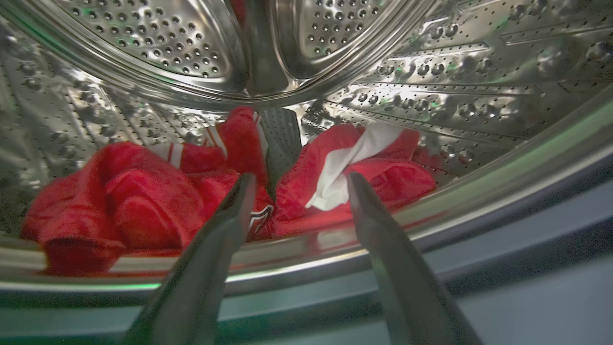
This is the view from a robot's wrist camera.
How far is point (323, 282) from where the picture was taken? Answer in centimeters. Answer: 14.6
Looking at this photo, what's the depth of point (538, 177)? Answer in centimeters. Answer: 11.4
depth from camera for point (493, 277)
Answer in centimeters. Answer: 10.9
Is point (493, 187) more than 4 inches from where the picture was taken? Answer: yes
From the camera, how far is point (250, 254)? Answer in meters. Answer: 0.162
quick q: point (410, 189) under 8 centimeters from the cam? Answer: no
